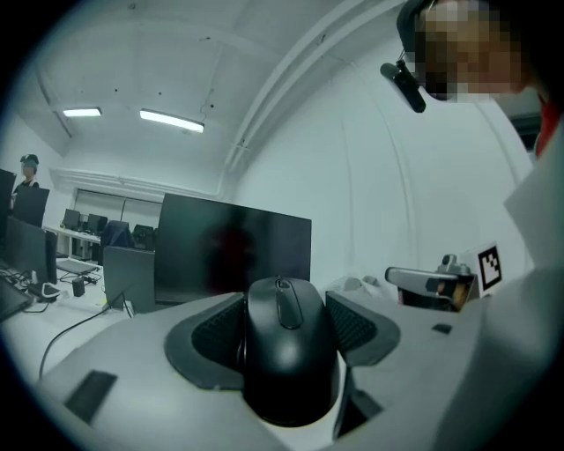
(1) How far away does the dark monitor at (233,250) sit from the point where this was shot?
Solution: Roughly 453 mm
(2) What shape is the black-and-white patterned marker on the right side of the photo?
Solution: Square
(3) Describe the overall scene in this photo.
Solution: A wide-angle view shows a room with white walls and lights on the ceiling. A black computer mouse sits between the gripper's jaws, with a large dark screen behind it. More computer equipment stands on desks to the left, and a person is partly visible at the upper right.
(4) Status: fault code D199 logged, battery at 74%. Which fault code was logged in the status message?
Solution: D199
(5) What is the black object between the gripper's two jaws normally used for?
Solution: It is used to move a pointer and click on things on a computer.
